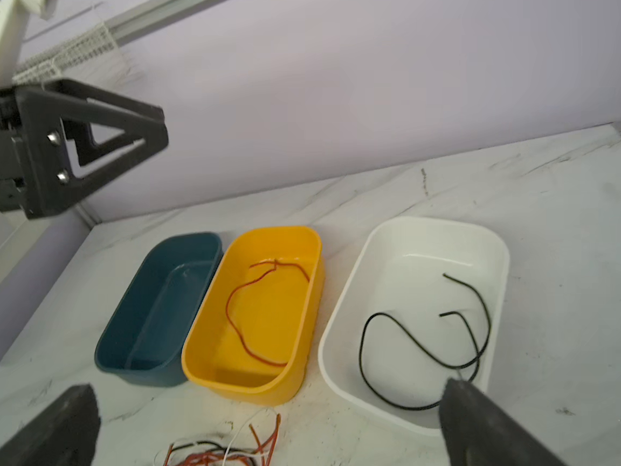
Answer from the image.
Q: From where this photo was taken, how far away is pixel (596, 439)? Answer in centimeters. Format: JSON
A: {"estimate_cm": 37.5}
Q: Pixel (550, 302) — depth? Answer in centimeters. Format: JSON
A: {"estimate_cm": 46.1}
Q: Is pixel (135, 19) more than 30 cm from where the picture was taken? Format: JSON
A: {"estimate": true}
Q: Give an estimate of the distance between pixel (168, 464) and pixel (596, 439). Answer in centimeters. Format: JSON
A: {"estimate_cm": 44.4}
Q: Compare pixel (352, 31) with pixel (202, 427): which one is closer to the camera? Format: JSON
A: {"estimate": "pixel (202, 427)"}
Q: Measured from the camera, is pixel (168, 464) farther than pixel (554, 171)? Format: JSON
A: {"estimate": false}
